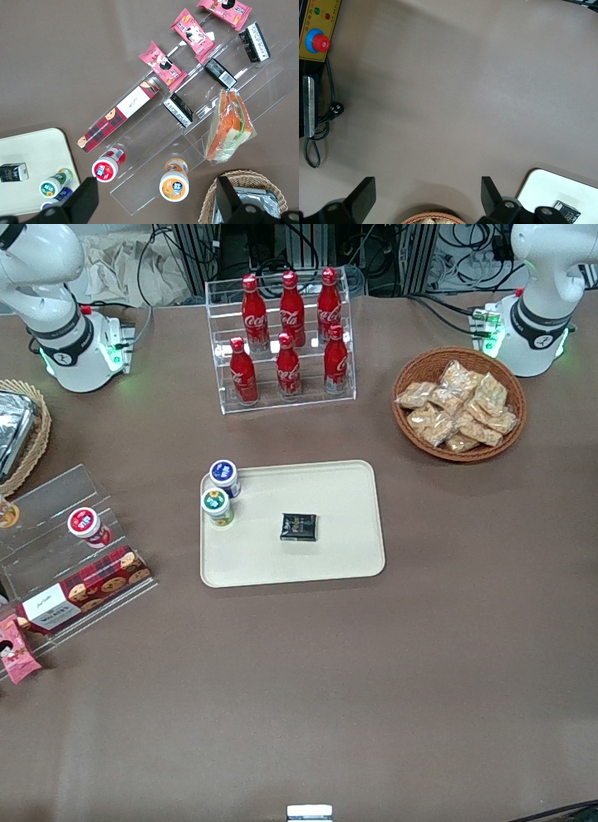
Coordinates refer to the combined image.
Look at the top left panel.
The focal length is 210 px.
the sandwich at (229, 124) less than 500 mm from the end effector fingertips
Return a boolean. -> true
